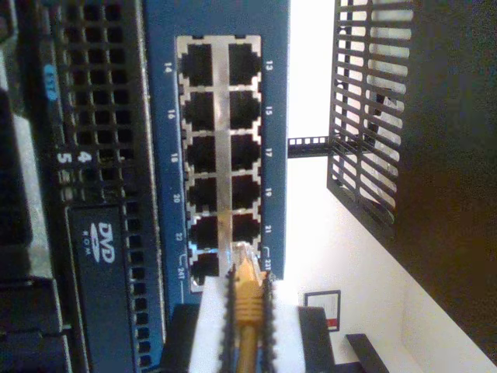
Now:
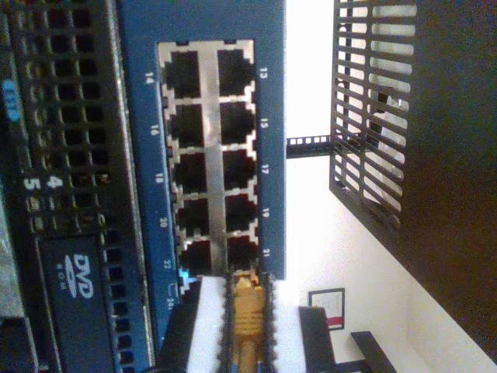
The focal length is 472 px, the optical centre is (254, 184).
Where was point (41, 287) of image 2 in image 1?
[68, 251]
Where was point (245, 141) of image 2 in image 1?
[251, 127]
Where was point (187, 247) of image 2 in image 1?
[196, 222]
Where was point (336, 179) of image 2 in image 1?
[334, 177]
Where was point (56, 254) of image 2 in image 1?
[83, 222]
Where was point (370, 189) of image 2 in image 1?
[366, 187]
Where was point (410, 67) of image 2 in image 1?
[406, 69]
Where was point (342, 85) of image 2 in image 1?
[341, 86]
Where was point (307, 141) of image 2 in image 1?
[307, 141]
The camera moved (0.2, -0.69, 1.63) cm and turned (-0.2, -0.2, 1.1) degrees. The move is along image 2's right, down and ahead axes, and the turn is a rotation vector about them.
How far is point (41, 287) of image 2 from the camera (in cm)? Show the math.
In image 1: (68, 251)
Lens distortion: small
With the camera's turn undone = (68, 251) rotated by (0.2, 0.2, -1.1) degrees = (71, 253)
Parallax in y = 253 − 287 = -34 px
Pixels from centre = 253 − 184 = 69 px
Depth = (focal length × move down − pixels from centre × move ahead) / parallax = (472 × (-0.69) − 69 × 1.63) / (-34) = (-325.68 − 112.47) / (-34) = -438.15 / (-34) = 12.9 cm
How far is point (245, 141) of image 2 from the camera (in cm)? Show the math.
In image 1: (251, 127)
Lens distortion: small
With the camera's turn undone = (251, 127) rotated by (0.2, 0.2, -1.1) degrees = (252, 125)
Parallax in y = 125 − 141 = -16 px
Pixels from centre = 125 − 184 = -59 px
Depth = (focal length × move down − pixels from centre × move ahead) / parallax = (472 × (-0.69) − (-59) × 1.63) / (-16) = (-325.68 − (-96.17)) / (-16) = -229.51 / (-16) = 14.3 cm
